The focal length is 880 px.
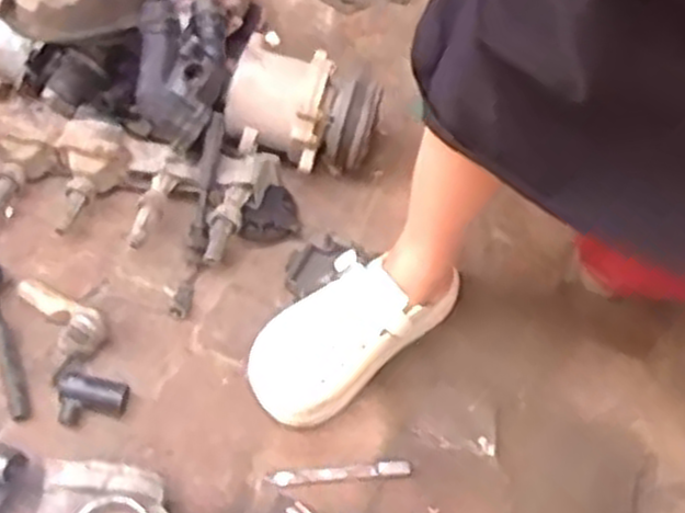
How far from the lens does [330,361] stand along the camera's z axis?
81.1cm

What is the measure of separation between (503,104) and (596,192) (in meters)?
0.099

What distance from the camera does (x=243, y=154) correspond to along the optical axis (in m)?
0.949

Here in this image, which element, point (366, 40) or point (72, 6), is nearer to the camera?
point (72, 6)

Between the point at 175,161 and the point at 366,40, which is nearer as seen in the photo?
the point at 175,161

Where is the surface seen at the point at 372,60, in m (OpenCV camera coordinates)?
(0.039, -0.256, 1.139)

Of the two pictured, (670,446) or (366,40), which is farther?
(366,40)

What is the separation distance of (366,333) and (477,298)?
6.67 inches

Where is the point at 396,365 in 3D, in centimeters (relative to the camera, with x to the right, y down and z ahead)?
(5.4, 10.9, 88.0)

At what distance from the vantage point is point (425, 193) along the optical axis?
2.531ft

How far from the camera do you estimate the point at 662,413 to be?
2.939 feet

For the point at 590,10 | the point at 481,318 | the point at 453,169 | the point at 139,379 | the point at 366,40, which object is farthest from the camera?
the point at 366,40

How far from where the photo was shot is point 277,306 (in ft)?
2.992

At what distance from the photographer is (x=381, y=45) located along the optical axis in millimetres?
1153

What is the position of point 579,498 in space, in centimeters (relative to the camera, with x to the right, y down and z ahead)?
(21.9, 22.3, 81.9)

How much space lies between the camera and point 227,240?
3.049 ft

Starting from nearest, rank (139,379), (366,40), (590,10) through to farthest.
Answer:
1. (590,10)
2. (139,379)
3. (366,40)

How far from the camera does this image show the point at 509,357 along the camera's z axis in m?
0.906

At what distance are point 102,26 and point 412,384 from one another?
0.490 metres

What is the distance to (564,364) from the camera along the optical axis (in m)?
0.905

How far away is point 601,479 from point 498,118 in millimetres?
382

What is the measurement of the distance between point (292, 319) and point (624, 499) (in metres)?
0.351

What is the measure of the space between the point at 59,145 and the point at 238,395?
0.336 m
